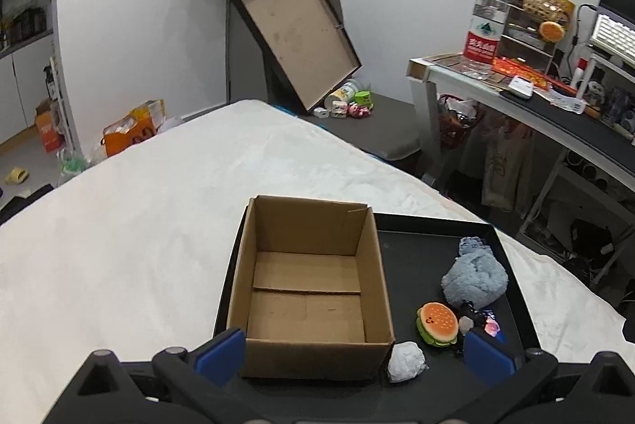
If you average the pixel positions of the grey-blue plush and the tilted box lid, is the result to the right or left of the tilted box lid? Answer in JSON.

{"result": "right"}

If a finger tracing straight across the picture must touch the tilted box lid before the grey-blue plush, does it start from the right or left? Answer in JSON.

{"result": "left"}

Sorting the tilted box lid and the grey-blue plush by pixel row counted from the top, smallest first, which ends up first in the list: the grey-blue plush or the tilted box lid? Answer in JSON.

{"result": "the tilted box lid"}

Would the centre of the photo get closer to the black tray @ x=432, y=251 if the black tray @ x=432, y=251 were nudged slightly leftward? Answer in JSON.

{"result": "yes"}

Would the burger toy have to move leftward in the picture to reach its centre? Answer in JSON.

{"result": "yes"}

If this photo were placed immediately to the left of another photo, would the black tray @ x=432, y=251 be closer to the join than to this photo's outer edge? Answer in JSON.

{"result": "yes"}

